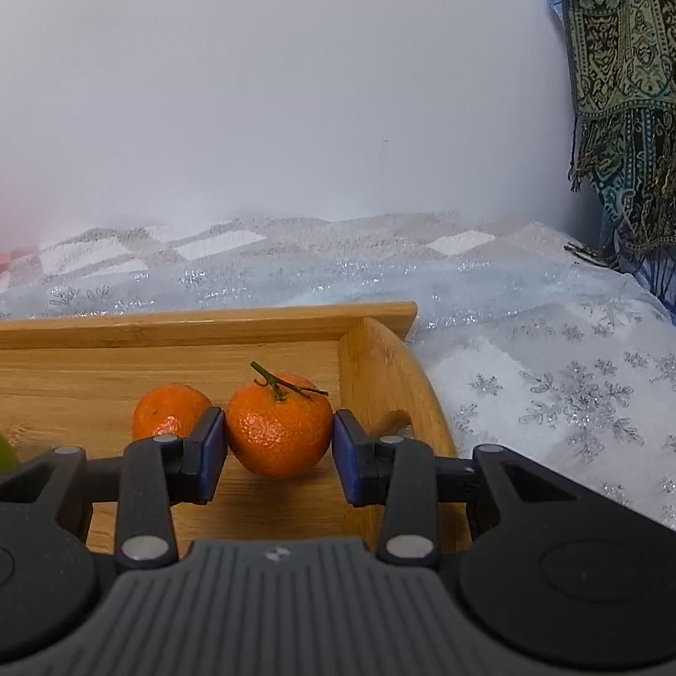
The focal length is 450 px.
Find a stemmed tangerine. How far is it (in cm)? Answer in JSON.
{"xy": [280, 432], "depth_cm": 12.9}
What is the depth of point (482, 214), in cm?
46.9
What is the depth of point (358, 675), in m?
0.034
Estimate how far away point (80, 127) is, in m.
0.479
